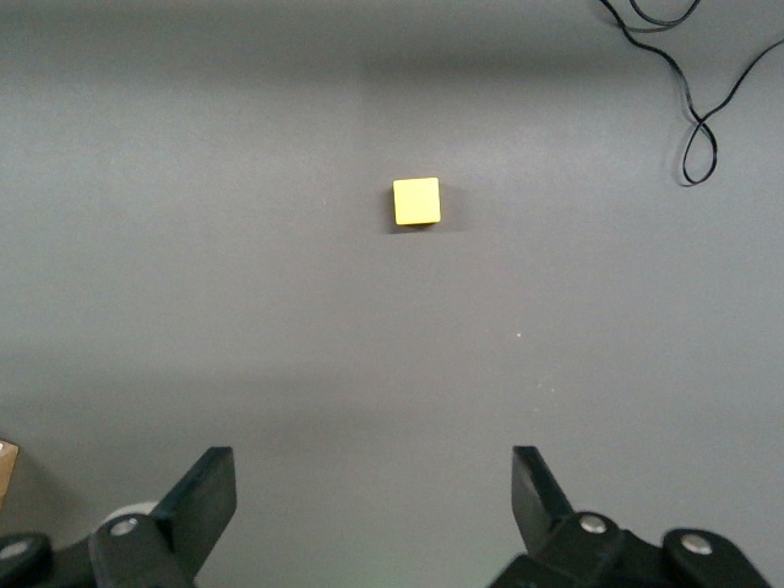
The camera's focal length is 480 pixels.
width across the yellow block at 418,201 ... 51 millimeters.
